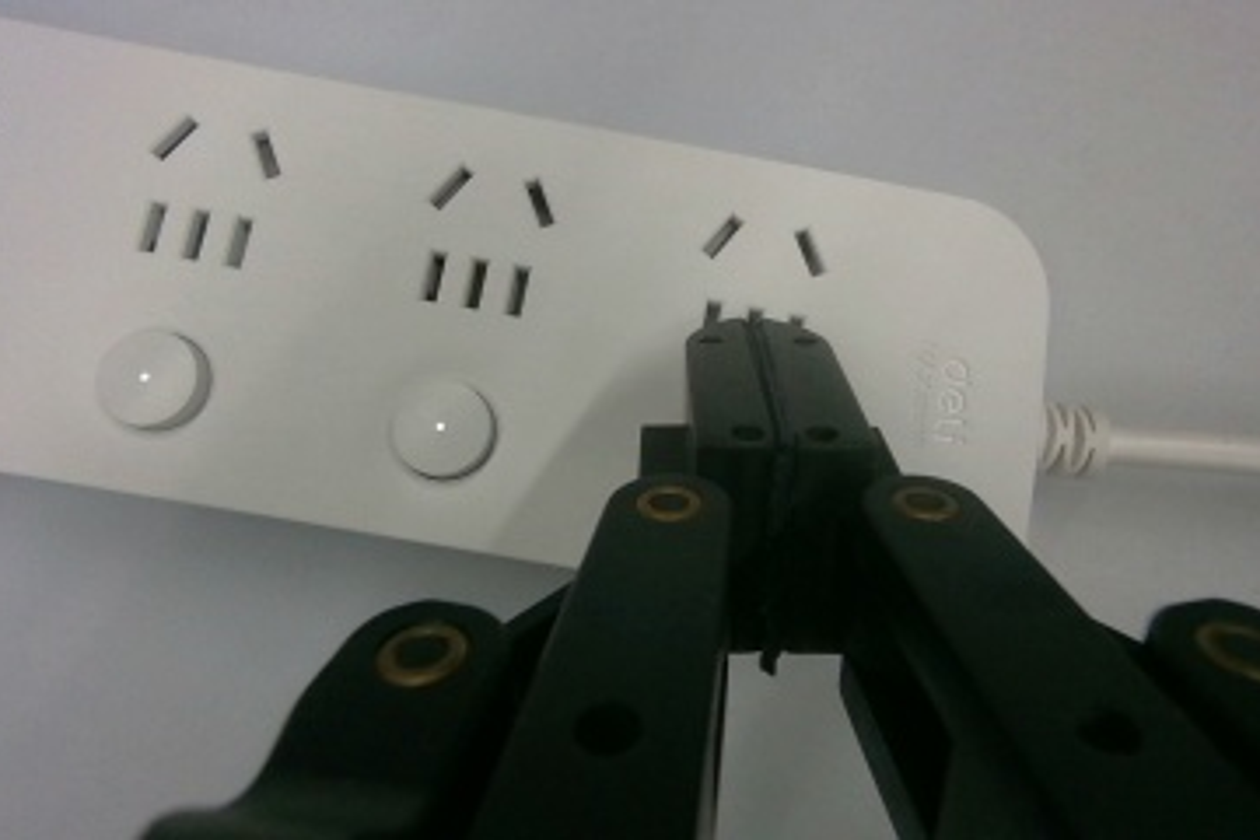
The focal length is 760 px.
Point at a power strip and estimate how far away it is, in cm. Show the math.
Location: (334, 299)
Edges: (445, 545), (516, 117)
Size in the image = sqrt((516 - 445)^2 + (545 - 117)^2) = 434 px
Real size ≈ 6.7 cm
Depth = focal length * real size / size in the image = 760 * 6.7 / 434 = 11.7 cm
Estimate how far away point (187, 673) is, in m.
0.133
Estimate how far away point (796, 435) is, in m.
0.083
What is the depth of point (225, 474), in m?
0.109
